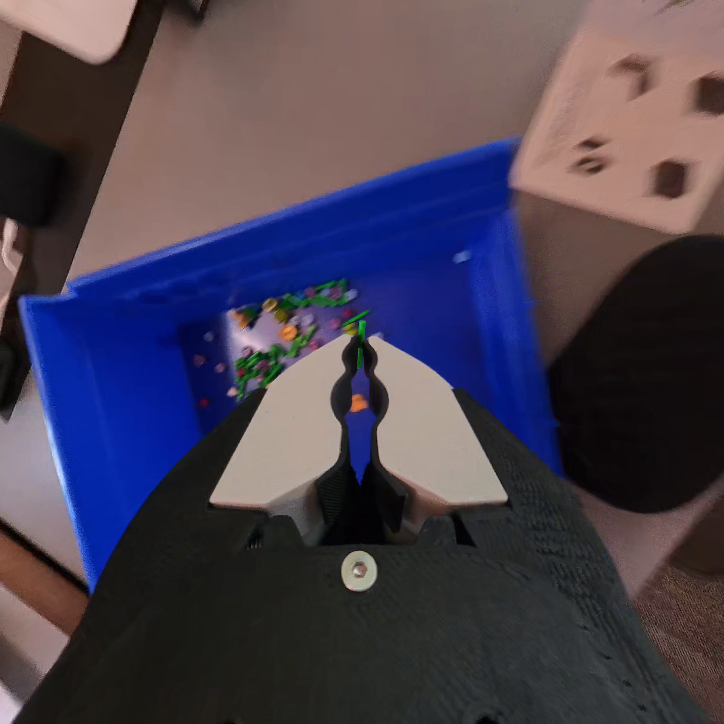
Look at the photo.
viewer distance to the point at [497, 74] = 21.6 cm
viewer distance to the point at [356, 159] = 23.8 cm
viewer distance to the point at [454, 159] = 13.3 cm
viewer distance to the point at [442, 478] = 6.8 cm
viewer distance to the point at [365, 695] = 3.8 cm
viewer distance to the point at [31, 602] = 29.1 cm
